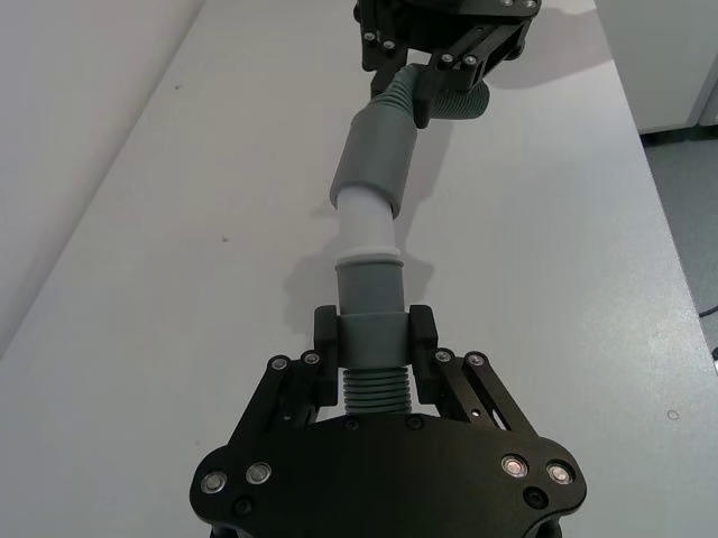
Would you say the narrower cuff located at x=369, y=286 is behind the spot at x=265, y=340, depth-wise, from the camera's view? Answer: No
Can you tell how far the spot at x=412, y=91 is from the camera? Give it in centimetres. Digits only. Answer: 19.4
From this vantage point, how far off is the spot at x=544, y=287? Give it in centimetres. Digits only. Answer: 30.4
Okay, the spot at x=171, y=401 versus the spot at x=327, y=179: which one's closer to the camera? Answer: spot at x=171, y=401
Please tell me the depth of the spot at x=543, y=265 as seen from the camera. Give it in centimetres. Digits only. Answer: 31.3
